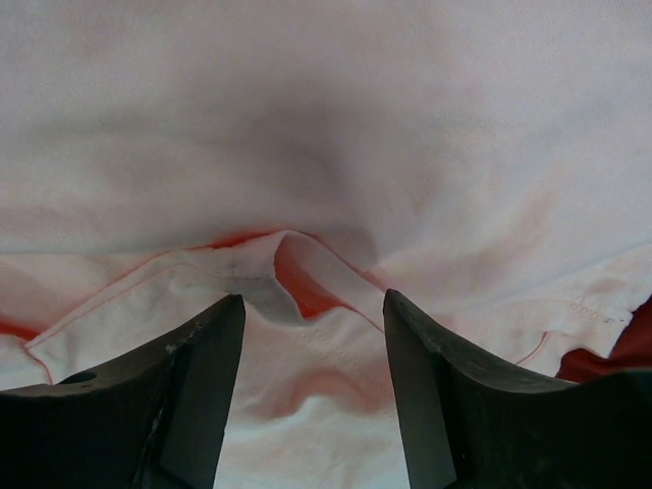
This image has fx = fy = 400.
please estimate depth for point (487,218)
0.163m.
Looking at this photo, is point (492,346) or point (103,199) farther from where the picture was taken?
Point (492,346).
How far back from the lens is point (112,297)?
0.141m.
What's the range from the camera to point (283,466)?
0.175m.
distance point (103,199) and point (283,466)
0.132m.
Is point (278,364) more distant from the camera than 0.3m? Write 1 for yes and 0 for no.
0
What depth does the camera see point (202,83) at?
0.110m.
